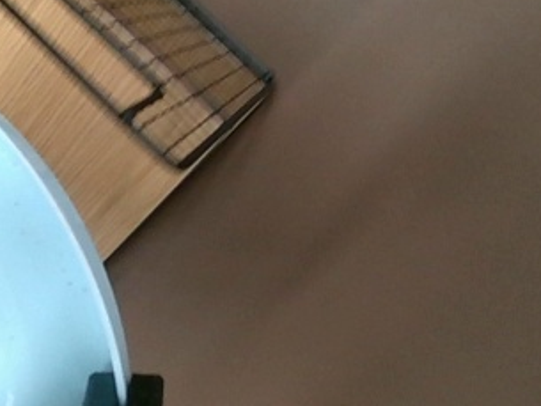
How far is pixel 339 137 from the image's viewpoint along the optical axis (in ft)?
1.640

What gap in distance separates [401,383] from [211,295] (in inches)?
6.31

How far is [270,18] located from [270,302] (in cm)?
21.8

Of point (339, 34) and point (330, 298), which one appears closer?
point (339, 34)

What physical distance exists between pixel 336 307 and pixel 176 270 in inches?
5.03

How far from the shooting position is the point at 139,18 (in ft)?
1.240

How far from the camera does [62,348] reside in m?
0.171

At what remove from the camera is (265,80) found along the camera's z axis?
47.9 cm

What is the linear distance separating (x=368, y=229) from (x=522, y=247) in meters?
0.104

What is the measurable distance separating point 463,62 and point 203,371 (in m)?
0.316

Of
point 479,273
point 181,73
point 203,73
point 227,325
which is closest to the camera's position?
point 181,73

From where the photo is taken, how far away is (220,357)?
1.873 ft

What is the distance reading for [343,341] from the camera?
0.550 m

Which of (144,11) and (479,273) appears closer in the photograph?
(144,11)

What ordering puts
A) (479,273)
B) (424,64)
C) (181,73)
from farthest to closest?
(479,273) → (424,64) → (181,73)

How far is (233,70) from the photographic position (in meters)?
0.442

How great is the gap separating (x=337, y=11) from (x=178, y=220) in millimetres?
198

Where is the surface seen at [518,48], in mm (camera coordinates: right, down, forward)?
(159, -100, 464)

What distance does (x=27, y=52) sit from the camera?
0.342m

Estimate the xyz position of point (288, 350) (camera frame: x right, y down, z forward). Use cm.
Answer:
(1.2, 11.6, 55.9)

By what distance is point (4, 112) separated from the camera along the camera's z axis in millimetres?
354

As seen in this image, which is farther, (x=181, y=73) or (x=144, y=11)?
(x=144, y=11)

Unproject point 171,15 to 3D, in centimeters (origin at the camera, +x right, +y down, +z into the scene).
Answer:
(-6.5, -12.3, 44.1)
